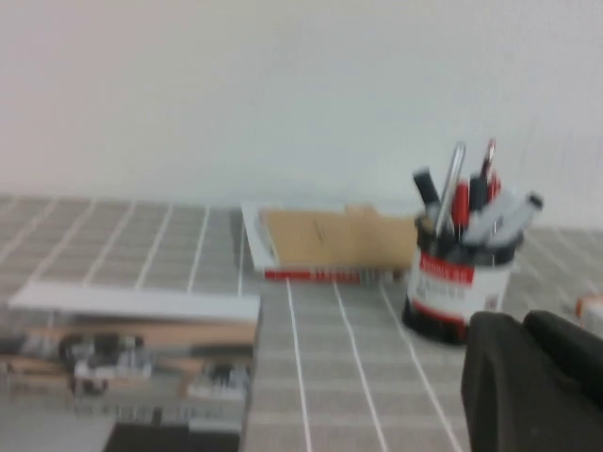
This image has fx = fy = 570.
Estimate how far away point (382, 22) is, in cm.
69.1
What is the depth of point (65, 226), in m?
0.67
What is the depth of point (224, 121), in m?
0.73
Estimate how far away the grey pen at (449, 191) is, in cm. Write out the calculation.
Physical size ≈ 8.3 cm
Endpoints: (439, 234), (461, 142)
Apparent size = √((461 − 439)² + (234 − 142)²) = 95 px
Distance = focal length × physical size / apparent size = 570 × 8.3 / 95 = 49.8 cm
